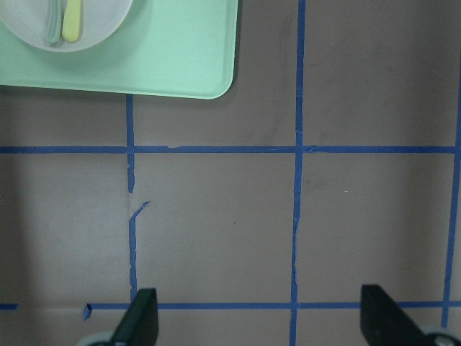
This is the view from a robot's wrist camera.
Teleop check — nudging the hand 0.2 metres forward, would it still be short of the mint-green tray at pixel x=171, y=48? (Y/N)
Y
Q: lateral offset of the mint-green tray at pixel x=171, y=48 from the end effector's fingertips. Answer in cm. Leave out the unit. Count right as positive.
-9.7
